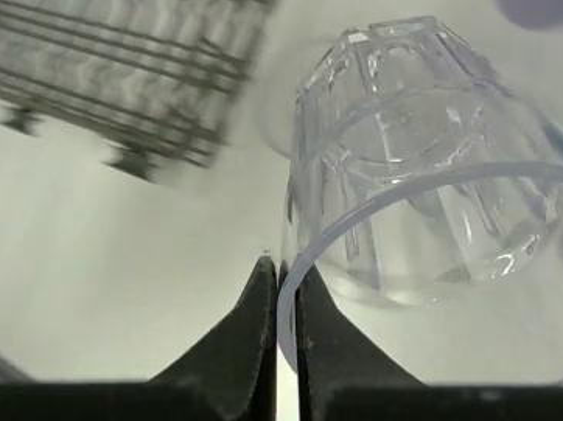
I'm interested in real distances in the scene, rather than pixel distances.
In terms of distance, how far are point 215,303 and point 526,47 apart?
299 millimetres

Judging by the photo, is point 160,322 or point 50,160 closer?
point 160,322

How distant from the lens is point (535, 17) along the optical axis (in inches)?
15.81

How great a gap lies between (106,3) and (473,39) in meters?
0.346

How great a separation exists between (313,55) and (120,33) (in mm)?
195

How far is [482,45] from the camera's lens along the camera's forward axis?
1.422 feet

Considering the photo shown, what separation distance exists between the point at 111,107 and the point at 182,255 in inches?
6.23

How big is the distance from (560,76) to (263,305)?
37.2 cm

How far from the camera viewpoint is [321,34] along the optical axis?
0.485 m

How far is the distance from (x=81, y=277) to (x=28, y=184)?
0.113m

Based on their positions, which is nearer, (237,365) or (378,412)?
(378,412)

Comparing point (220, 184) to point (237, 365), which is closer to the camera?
point (237, 365)

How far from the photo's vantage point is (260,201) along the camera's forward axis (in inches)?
18.90

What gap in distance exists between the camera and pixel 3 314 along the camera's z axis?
560 mm

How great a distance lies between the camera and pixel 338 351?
90mm

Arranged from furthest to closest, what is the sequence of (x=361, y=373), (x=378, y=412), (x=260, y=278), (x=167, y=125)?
(x=167, y=125) > (x=260, y=278) > (x=361, y=373) > (x=378, y=412)

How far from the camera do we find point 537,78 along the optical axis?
41.5 centimetres

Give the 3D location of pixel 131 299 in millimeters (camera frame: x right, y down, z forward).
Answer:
(-124, 73, 510)

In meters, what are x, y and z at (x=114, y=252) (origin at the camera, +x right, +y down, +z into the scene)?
(-0.143, 0.035, 0.524)

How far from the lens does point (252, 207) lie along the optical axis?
48.2 centimetres

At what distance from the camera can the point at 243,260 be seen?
0.477 meters

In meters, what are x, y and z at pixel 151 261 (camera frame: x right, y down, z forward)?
(-0.107, 0.042, 0.509)

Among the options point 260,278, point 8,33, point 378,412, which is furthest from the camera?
point 8,33
